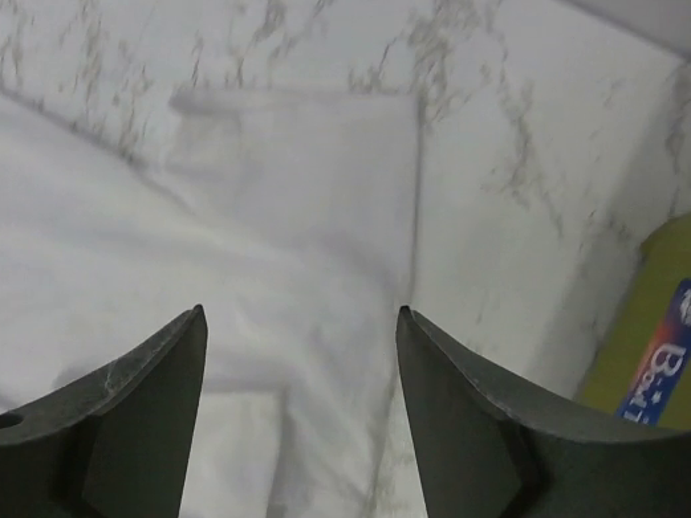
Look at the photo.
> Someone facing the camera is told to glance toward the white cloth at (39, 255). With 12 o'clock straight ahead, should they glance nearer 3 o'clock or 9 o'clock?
3 o'clock
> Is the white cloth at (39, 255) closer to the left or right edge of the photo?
Left
